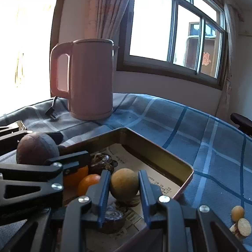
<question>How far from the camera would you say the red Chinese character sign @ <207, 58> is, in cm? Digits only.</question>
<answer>160.2</answer>
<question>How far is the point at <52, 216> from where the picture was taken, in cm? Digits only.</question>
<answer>5.6</answer>
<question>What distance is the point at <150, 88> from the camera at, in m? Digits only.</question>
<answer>1.307</answer>
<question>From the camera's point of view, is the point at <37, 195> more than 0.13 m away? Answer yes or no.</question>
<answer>no</answer>
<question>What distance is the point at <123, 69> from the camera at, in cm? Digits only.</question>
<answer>110.9</answer>
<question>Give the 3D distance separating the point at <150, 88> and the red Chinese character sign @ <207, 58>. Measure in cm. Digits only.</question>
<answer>123.9</answer>
